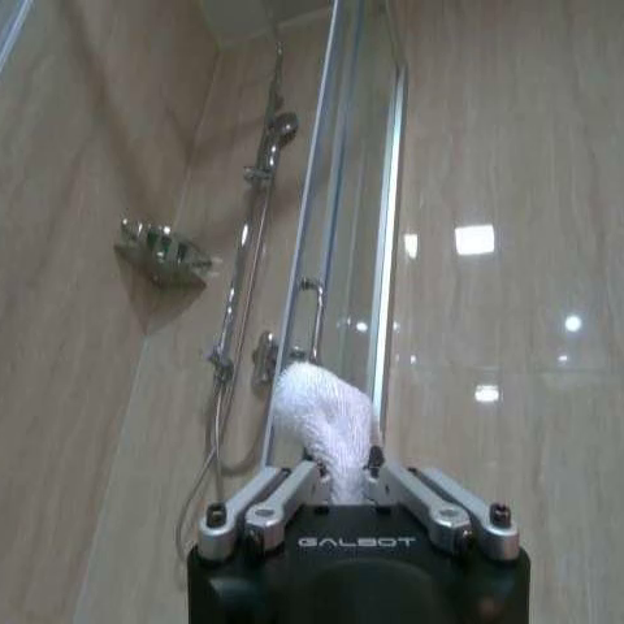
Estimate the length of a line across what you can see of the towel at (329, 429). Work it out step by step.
True size ~ 3.9 cm
Edges: (305, 449), (369, 400)
Size in pixels = sqrt((369 - 305)**2 + (449 - 400)**2) = 81 px
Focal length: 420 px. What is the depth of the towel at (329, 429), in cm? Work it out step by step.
Depth = focal length * true size / size in pixels = 420 * 3.9 / 81 = 20.2 cm
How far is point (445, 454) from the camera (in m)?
1.005
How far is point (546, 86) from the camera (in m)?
1.240
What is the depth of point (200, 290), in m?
1.463
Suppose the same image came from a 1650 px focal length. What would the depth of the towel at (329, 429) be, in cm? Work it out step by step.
Depth = focal length * true size / size in pixels = 1650 * 3.9 / 81 = 79.4 cm
